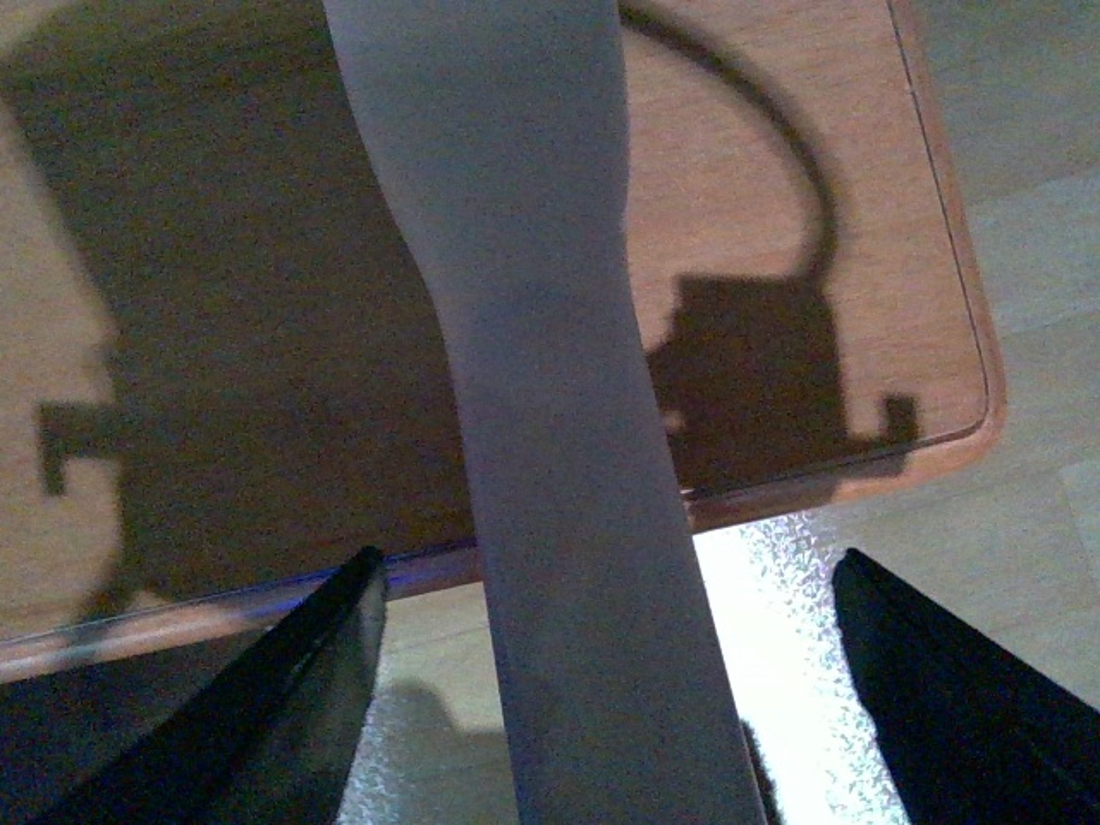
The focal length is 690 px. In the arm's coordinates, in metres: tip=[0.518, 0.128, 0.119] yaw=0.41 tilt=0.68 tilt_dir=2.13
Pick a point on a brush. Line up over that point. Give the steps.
Brush: at (550, 430)
Going straight down, the gripper lands at: (603, 574)
Offset right in the image ~ -0.008 m
Offset up in the image ~ 0.020 m
Image right, in the arm's axes = (cos(yaw), sin(yaw)) = (cos(0.41), sin(0.41)) = (0.917, 0.399)
Image up, in the arm's axes = (-sin(yaw), cos(yaw)) = (-0.399, 0.917)
Move = offset right * image right + offset up * image up = -0.008 * (0.917, 0.399) + 0.020 * (-0.399, 0.917) = (-0.015, 0.015) m
New position = tip + move = (0.518, 0.128) + (-0.015, 0.015) = (0.503, 0.143) m
Length of the move = sqrt((-0.015)**2 + 0.015**2) = 0.021 m
Lined up to begin with (within 0.02 m)? 0.021 >= 0.02, so no
